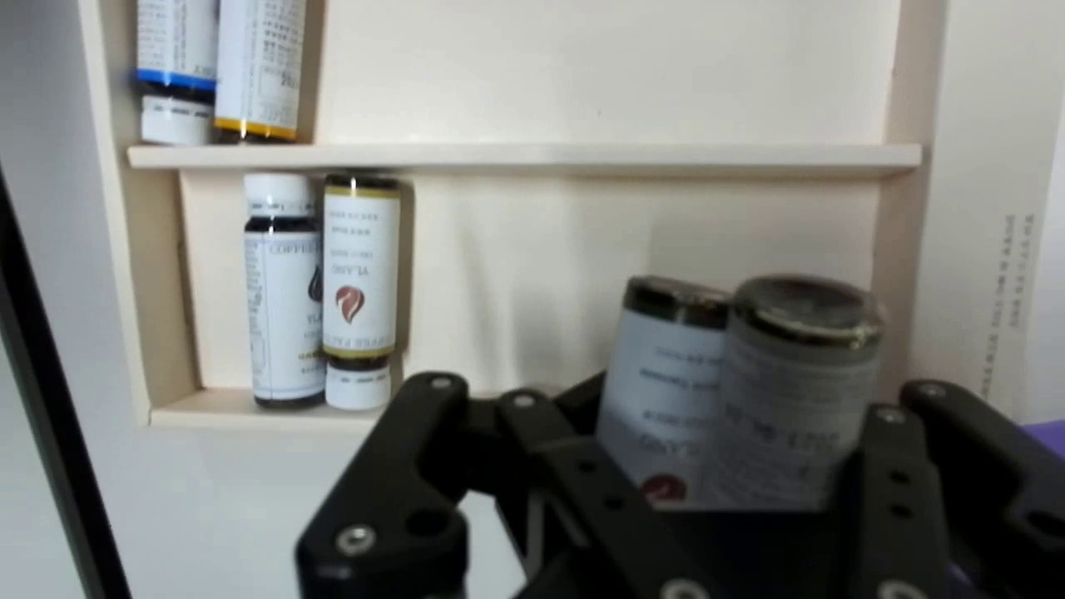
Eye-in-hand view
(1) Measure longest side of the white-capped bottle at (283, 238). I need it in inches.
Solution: About 3.1 inches
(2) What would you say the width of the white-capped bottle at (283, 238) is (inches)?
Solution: About 0.9 inches
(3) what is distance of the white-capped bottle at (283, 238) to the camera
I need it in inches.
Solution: About 7.8 inches
